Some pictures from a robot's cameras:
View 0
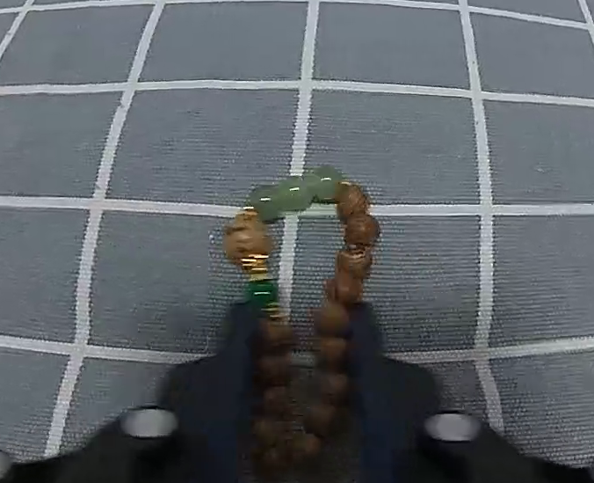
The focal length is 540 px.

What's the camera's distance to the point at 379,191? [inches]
5.2 in

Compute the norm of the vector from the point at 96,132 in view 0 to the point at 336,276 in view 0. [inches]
2.9 in

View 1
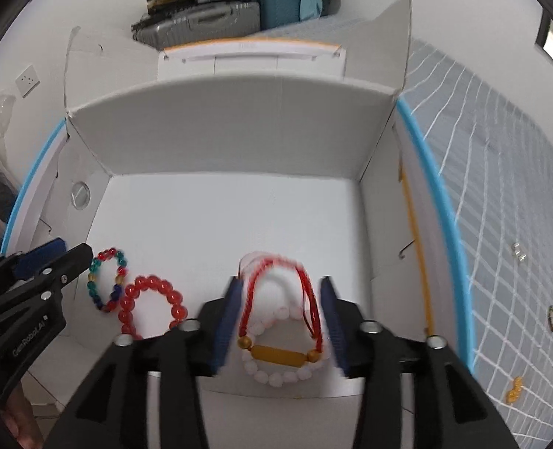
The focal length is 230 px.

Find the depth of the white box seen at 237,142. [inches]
8.1 in

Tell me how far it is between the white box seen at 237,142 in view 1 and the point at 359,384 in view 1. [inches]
9.7 in

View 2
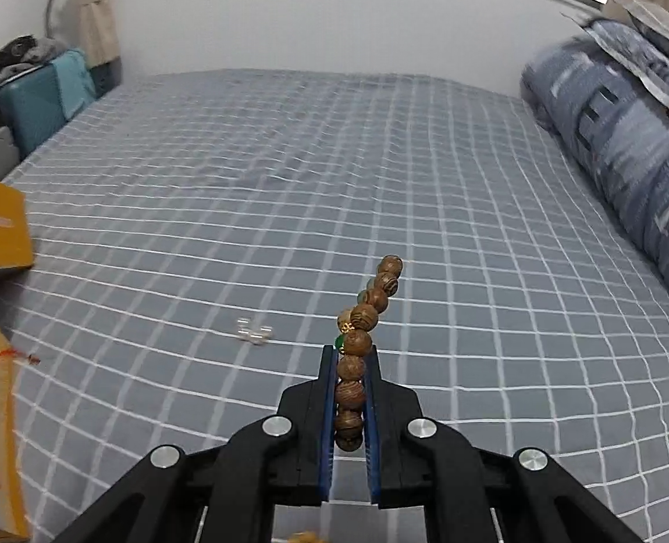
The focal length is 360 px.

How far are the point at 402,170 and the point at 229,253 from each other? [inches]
14.4 in

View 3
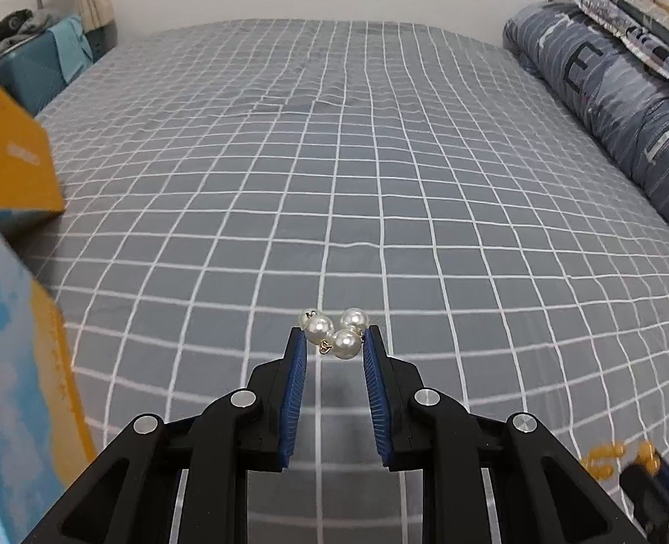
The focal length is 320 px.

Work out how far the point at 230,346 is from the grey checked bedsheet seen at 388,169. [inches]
10.7 in

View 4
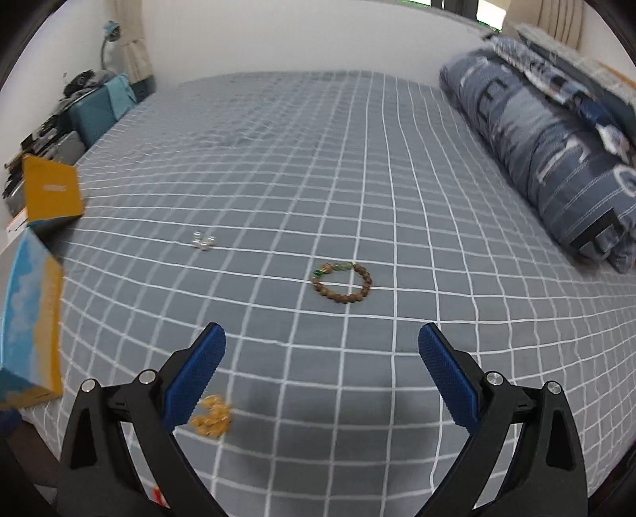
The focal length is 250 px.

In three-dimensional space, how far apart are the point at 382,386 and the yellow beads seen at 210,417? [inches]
6.3 in

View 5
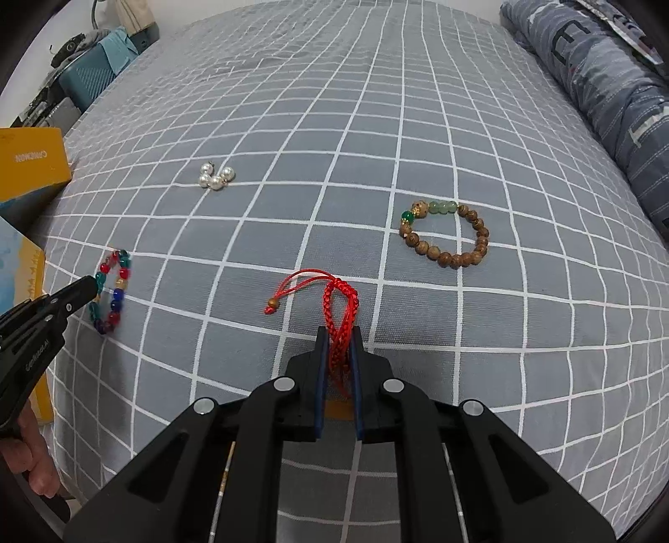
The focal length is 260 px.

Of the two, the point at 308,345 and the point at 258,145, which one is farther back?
The point at 258,145

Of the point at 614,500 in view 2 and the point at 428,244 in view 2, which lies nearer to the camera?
The point at 614,500 in view 2

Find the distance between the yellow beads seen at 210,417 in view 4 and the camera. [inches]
6.7 in

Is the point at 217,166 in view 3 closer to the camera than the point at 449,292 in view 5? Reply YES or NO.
NO

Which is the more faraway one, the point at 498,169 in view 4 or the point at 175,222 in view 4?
The point at 498,169 in view 4

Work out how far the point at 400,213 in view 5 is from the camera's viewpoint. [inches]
6.7 in

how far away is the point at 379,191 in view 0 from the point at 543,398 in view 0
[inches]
2.5 in

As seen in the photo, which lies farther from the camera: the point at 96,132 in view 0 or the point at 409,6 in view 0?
The point at 409,6 in view 0

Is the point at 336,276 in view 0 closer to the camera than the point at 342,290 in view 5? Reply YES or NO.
YES

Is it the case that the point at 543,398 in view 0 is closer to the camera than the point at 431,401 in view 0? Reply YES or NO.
NO

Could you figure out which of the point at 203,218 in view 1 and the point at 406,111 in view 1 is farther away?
The point at 203,218 in view 1

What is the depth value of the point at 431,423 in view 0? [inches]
3.1 in

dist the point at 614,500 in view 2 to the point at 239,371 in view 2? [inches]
14.5 in

